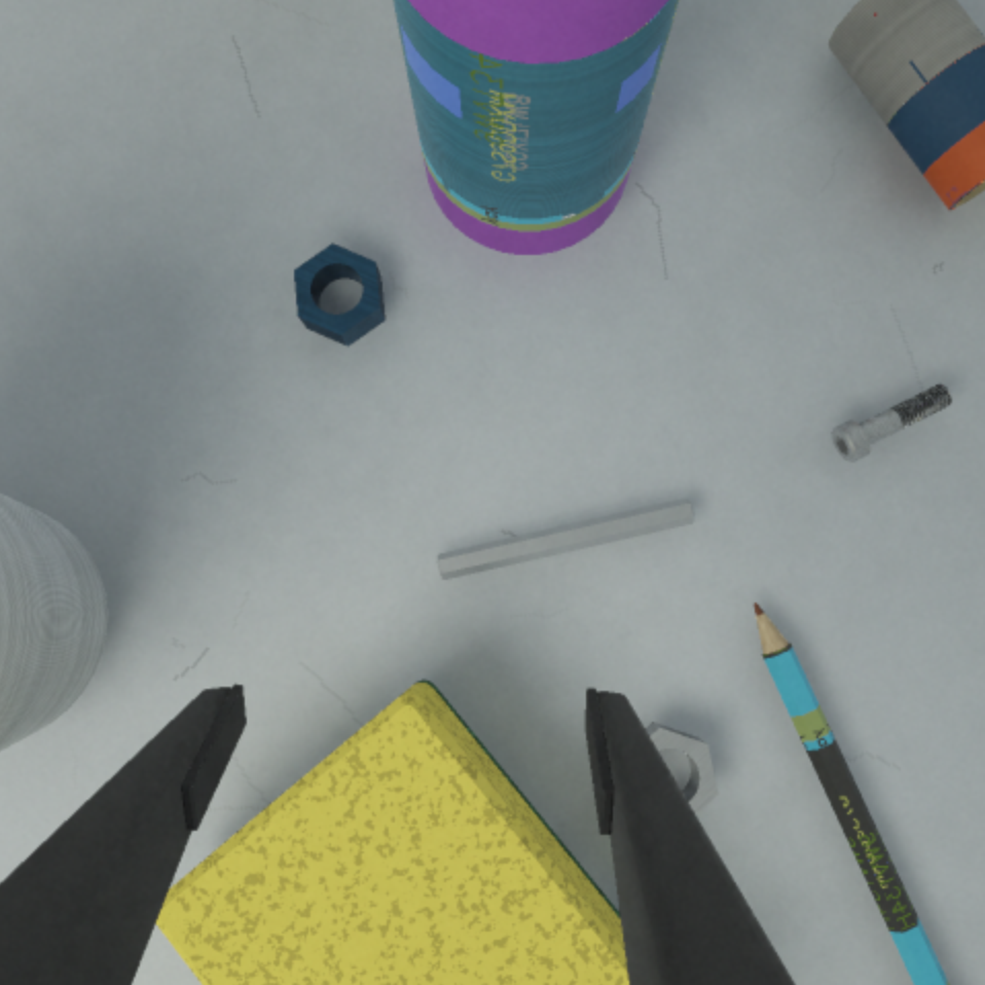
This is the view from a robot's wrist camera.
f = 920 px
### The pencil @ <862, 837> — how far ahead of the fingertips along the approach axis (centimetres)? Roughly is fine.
Around 7 cm forward.

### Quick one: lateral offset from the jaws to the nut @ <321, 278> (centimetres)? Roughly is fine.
3 cm left or so.

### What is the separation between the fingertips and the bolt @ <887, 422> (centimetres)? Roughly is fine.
Approximately 15 cm.

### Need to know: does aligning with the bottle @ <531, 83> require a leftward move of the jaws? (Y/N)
N

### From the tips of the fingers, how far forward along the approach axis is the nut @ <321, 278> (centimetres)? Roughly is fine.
Around 13 cm to go.

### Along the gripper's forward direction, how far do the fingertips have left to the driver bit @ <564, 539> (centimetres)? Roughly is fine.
Estimated 10 cm.

